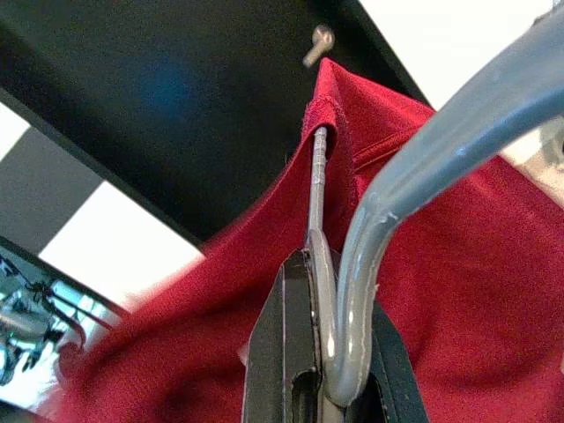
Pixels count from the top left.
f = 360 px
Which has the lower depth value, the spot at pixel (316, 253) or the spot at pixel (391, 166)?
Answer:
spot at pixel (391, 166)
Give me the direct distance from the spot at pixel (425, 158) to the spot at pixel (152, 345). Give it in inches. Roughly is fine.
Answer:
3
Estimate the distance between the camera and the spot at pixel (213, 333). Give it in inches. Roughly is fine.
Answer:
4
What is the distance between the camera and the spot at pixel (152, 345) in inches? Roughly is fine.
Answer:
3
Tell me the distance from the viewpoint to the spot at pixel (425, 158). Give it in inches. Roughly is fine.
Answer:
2
